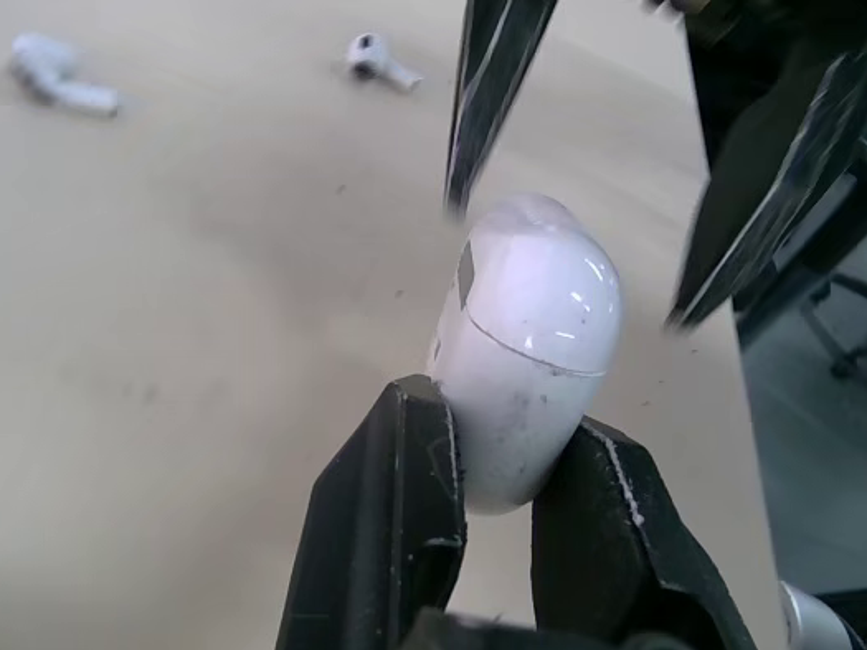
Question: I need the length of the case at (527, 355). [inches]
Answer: 1.6

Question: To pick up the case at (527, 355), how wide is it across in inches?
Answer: 0.9

